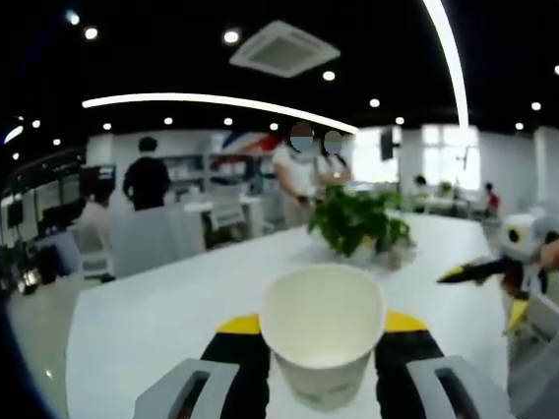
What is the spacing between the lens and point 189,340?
0.397 meters

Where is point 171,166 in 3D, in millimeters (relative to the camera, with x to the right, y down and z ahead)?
(-2639, -1054, 4544)

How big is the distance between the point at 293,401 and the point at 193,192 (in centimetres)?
520.5

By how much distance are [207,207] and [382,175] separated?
4.803 m

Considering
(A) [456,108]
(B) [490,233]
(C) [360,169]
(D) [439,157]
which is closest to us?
(B) [490,233]

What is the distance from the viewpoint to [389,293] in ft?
1.731

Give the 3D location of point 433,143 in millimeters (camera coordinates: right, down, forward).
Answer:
(3966, -1886, 4268)

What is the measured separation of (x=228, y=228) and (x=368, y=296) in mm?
3090

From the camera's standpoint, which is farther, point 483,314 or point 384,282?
point 384,282

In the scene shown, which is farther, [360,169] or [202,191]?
[360,169]

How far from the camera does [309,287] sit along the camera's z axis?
0.114m

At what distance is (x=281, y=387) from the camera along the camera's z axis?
272 mm

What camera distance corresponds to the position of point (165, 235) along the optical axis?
911 millimetres

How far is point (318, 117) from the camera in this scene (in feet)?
15.570

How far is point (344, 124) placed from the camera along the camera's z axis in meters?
5.466

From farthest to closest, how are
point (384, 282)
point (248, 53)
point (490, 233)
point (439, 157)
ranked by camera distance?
point (439, 157) > point (490, 233) > point (248, 53) > point (384, 282)

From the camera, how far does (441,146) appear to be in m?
4.104

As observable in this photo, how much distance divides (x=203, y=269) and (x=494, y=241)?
471.9 cm

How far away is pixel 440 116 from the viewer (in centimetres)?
396.7

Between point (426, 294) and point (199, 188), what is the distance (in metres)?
5.204

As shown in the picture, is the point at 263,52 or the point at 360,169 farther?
the point at 360,169

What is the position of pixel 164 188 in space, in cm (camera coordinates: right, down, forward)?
(-126.1, -24.6, 204.1)

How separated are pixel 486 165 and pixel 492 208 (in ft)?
4.944
